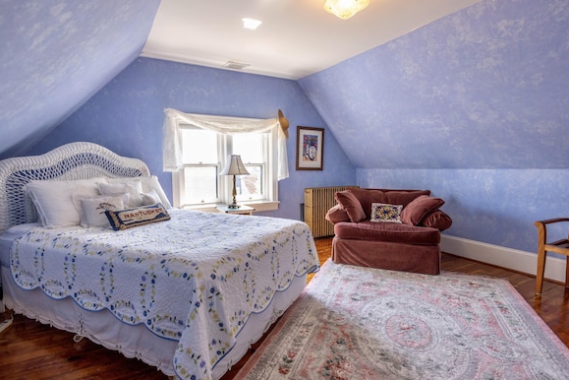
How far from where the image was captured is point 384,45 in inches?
134

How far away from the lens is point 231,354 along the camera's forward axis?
1.81m

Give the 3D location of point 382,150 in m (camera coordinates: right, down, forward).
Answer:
(1.48, -0.60, 4.82)

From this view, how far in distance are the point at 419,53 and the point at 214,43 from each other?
2.10 meters

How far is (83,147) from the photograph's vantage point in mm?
3057

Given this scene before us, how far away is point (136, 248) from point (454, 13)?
10.0 ft

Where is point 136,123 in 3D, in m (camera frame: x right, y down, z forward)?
(-1.75, -0.78, 3.64)

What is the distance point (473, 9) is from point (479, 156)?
184 cm

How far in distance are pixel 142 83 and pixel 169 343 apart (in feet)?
10.1

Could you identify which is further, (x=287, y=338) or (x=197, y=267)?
(x=287, y=338)

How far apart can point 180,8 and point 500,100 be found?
304 cm

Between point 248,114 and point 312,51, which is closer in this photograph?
point 312,51

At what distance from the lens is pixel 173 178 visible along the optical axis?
12.8 feet

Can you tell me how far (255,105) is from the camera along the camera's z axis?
4.49 m

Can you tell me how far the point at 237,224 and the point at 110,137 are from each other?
2.01 metres

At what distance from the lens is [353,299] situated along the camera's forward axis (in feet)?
9.19

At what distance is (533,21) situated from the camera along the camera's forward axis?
244 cm

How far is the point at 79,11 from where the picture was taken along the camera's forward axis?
5.15 ft

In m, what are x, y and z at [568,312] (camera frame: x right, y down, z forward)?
(2.32, 1.00, 2.63)

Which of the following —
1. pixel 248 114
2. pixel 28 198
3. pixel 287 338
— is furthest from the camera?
pixel 248 114

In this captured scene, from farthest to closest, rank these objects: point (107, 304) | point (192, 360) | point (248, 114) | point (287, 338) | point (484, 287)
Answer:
1. point (248, 114)
2. point (484, 287)
3. point (287, 338)
4. point (107, 304)
5. point (192, 360)

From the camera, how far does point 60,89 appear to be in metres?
2.29

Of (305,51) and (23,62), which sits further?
(305,51)
